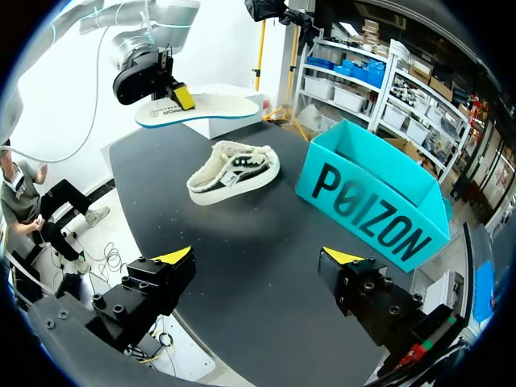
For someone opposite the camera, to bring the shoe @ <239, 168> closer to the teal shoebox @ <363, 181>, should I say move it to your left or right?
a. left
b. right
a.
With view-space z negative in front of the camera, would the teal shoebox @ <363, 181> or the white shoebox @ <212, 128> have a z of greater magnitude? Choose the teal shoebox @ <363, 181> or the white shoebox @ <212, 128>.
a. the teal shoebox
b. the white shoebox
b.
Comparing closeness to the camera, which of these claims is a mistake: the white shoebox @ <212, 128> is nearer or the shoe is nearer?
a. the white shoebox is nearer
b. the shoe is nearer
a.
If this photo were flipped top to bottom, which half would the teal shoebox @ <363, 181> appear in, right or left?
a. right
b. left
a.
